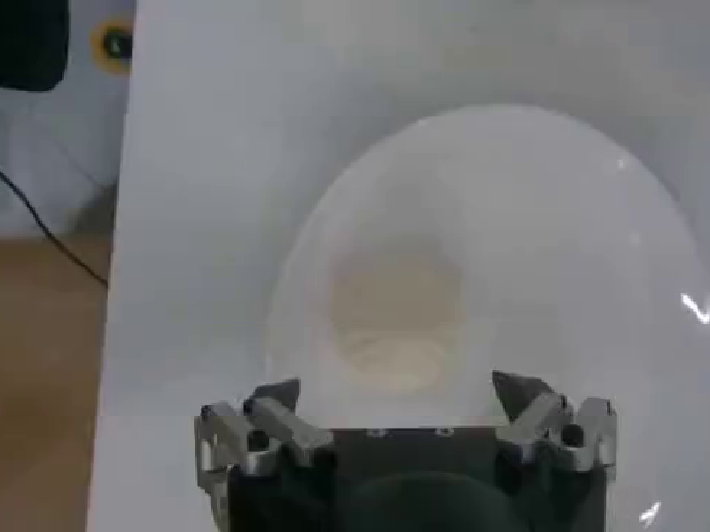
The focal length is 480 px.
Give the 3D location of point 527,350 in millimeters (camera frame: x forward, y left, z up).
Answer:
(311, -114, -56)

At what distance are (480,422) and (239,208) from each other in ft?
0.66

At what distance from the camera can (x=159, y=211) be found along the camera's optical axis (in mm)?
274

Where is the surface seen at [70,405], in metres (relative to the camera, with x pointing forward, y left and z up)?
(0.971, 0.567, -0.278)

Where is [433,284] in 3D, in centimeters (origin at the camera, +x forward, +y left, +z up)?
(29.8, -4.9, -1.1)

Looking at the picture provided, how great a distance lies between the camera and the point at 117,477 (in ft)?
0.87

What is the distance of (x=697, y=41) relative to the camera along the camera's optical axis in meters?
0.34

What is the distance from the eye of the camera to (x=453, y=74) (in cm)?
30.8

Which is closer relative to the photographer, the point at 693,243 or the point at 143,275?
the point at 143,275

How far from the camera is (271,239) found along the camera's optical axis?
0.28 m

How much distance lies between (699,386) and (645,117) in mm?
200

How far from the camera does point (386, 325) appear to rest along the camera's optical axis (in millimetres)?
292

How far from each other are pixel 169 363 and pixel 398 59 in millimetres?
228

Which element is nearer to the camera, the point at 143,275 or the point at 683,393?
the point at 143,275

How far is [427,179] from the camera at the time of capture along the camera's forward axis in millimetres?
296

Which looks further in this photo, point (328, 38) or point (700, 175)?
point (700, 175)

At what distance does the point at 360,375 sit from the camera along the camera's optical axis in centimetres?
28.9

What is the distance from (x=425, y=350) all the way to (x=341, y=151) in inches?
5.24

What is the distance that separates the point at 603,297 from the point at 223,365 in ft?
0.83

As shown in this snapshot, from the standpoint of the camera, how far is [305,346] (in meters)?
0.28

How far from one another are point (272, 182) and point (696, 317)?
0.31 meters
